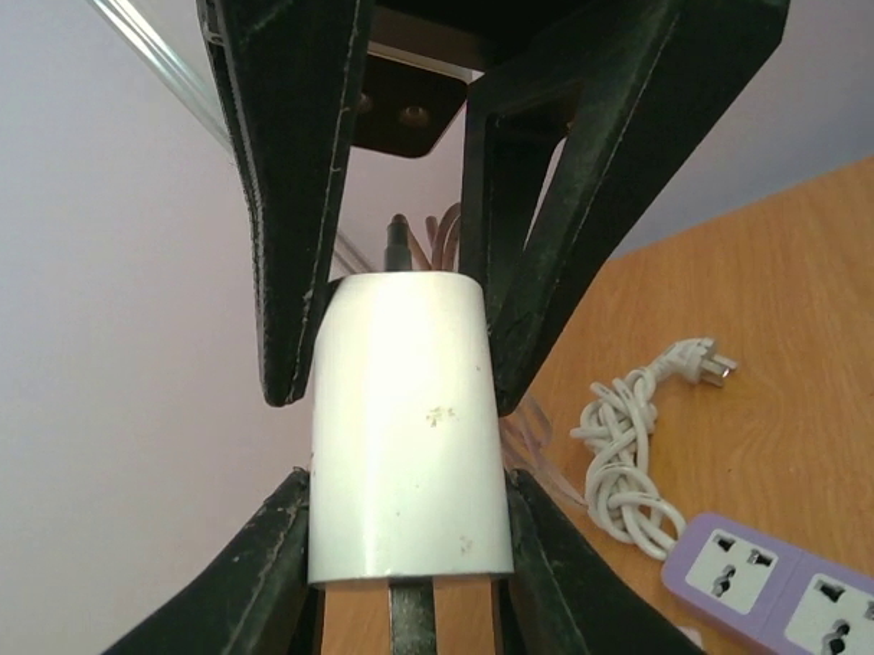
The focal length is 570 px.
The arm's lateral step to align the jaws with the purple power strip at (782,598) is 7in right.
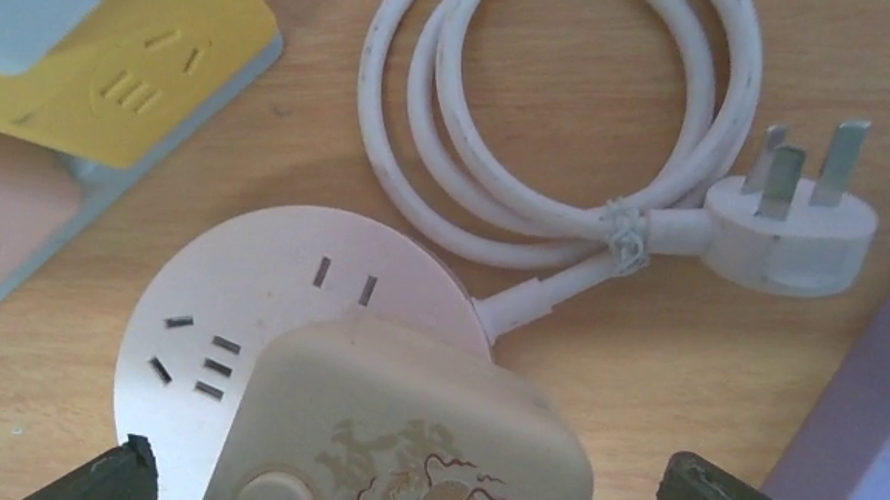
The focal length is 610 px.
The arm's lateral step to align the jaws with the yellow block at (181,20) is 2in left.
